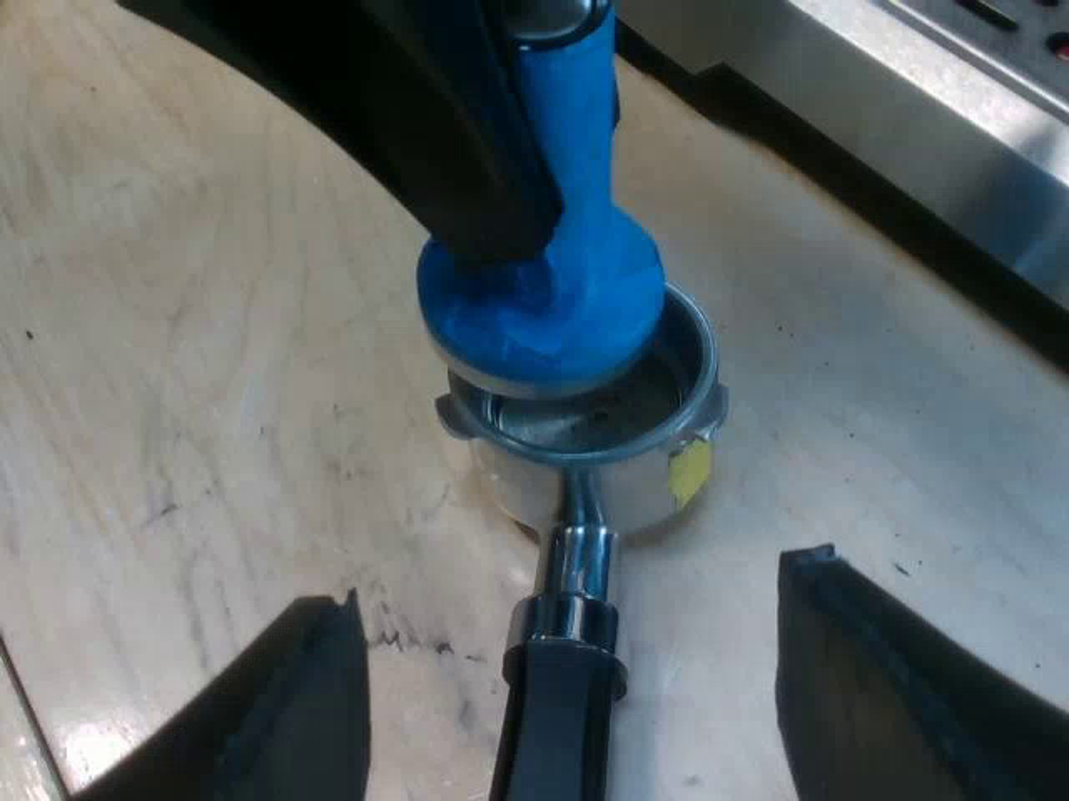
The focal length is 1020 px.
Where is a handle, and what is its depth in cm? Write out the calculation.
Pixel: (565, 683)
Opposite edges: (505, 717), (608, 729)
Size in pixels = sqrt((608 - 505)**2 + (729 - 717)**2) = 104 px
Physical size ~ 2.0 cm
Depth = focal length * physical size / size in pixels = 1020 * 2.0 / 104 = 19.6 cm
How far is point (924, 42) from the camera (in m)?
0.251
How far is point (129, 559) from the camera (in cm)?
24.6
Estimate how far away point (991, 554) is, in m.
0.235
